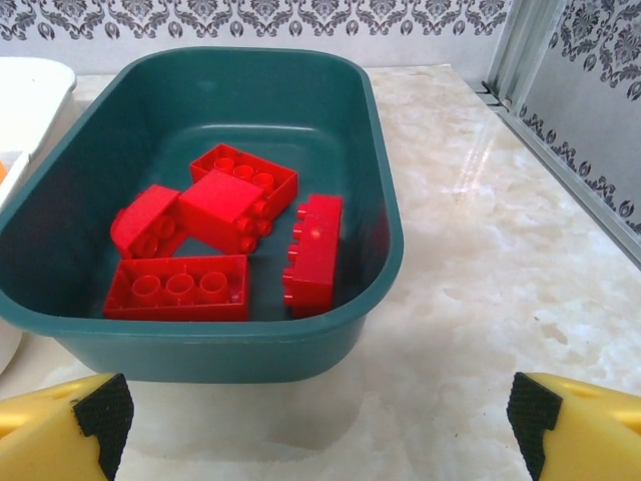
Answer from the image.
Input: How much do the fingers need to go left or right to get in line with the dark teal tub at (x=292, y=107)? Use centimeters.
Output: left by 2.2
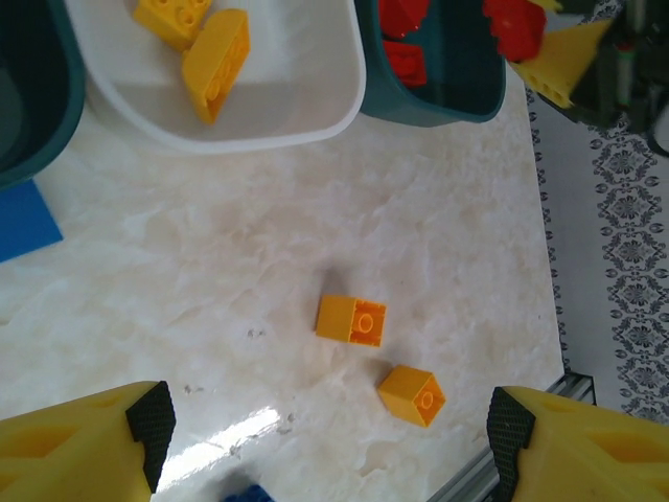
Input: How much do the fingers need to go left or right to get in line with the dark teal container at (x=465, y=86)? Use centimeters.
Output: right by 12.9
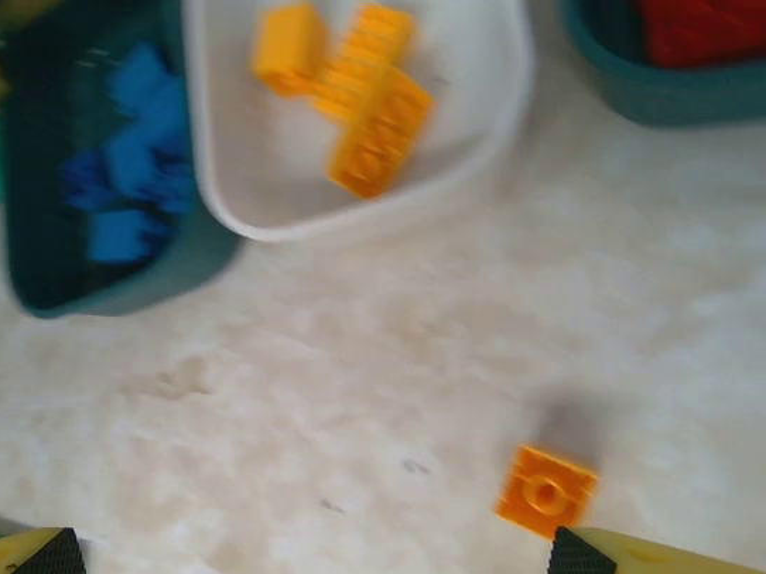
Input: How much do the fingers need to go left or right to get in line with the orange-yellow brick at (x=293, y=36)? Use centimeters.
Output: left by 1.1
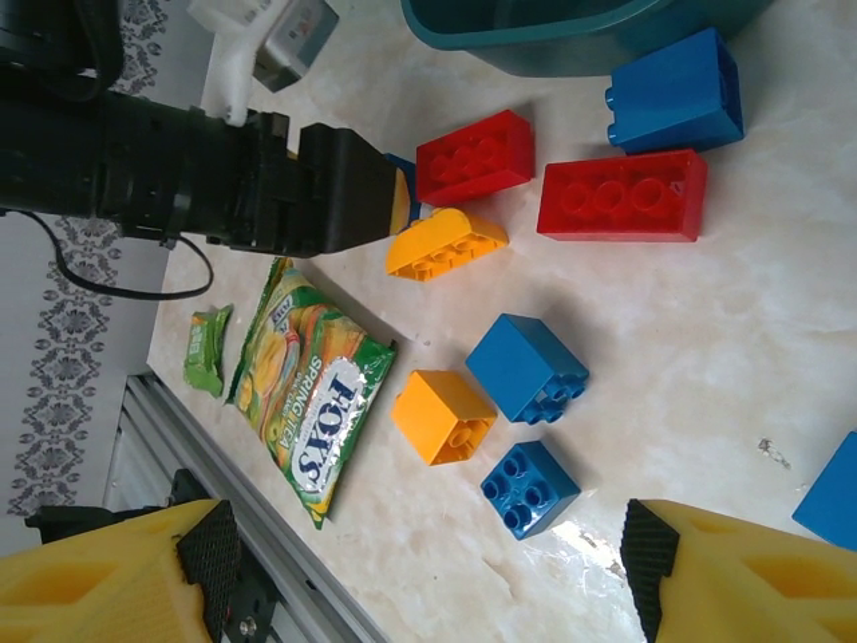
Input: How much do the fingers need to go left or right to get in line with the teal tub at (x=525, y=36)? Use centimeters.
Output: right by 3.7
